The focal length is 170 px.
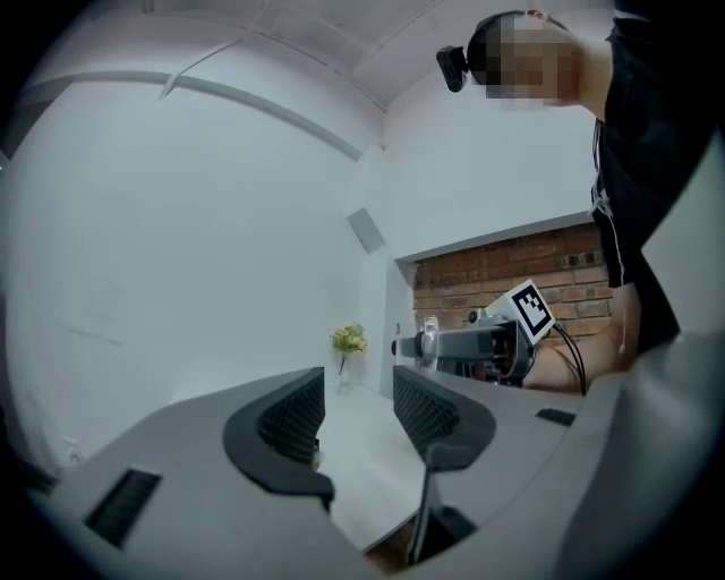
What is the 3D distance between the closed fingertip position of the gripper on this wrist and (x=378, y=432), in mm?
546

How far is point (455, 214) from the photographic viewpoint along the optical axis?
620 mm

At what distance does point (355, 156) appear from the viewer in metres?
0.961

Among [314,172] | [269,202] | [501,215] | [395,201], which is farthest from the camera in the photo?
[395,201]

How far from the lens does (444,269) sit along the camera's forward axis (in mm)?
781

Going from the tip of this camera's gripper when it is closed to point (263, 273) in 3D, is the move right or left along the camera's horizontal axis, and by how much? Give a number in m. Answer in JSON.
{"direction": "left", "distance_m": 0.392}

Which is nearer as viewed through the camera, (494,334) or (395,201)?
(494,334)

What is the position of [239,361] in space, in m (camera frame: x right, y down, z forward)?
(-0.449, 0.276, 0.524)

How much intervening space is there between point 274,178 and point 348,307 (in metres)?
0.715

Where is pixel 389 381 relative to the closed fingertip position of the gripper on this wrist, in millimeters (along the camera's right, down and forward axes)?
(126, 401, 652)

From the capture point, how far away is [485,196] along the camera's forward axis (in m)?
0.527

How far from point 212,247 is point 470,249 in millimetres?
1055

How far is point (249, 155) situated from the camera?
58.0cm

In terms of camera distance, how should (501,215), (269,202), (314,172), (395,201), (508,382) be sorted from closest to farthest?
(508,382)
(501,215)
(269,202)
(314,172)
(395,201)

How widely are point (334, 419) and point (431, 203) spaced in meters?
0.990

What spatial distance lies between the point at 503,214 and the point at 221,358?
112.4cm

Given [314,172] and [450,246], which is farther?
[314,172]

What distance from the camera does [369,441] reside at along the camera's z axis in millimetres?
418

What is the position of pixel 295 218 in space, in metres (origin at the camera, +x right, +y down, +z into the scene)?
(-0.299, -0.315, 0.716)

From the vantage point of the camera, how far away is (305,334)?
2.301 ft

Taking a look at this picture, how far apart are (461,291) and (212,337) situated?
100.6cm

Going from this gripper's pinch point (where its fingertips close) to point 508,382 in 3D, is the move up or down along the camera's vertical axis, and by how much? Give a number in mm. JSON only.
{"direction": "down", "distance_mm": 45}

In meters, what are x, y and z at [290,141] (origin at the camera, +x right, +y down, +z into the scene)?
(-0.375, -0.779, 0.705)

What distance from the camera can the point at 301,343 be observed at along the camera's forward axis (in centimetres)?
68.7

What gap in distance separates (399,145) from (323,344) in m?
1.310

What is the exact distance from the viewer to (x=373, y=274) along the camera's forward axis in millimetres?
863
